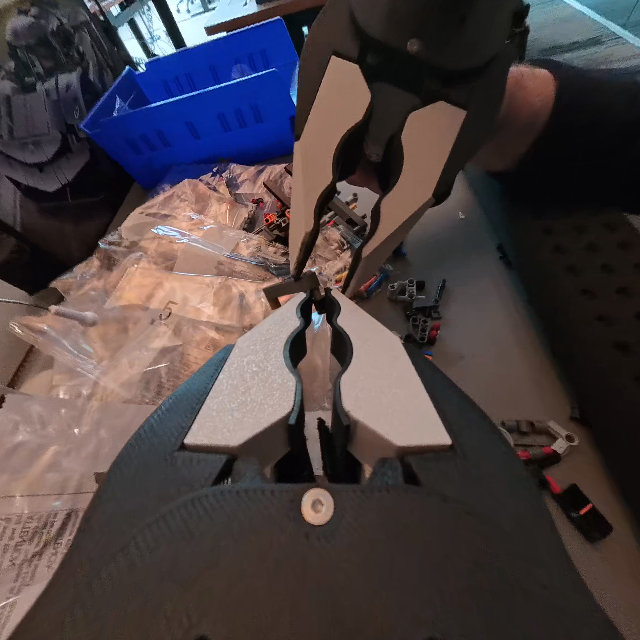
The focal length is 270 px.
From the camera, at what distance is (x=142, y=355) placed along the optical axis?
22.7 centimetres

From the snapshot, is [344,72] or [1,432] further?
[1,432]

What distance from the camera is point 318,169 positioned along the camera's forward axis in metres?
0.128

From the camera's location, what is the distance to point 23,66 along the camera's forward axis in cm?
32.2

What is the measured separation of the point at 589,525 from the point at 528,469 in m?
0.034

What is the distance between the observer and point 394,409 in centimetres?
7.2

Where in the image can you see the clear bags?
(145,311)

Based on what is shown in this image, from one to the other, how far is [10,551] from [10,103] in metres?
0.451

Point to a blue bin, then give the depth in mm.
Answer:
[194,117], 356 mm

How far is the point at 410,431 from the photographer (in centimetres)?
6.6

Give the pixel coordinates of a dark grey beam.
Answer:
(290, 288)

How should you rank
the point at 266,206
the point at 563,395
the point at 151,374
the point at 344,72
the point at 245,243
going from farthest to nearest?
1. the point at 266,206
2. the point at 245,243
3. the point at 151,374
4. the point at 563,395
5. the point at 344,72

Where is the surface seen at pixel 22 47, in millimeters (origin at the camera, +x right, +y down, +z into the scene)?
(-357, -327, 322)

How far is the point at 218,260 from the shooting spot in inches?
10.51

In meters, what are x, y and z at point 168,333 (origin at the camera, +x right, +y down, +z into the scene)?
(-0.132, 0.012, 0.234)

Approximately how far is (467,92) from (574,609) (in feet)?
0.562

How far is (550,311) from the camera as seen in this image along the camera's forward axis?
20.0cm

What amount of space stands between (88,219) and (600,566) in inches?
23.92

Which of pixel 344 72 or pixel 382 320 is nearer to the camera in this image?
pixel 344 72

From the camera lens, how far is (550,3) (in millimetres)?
2089
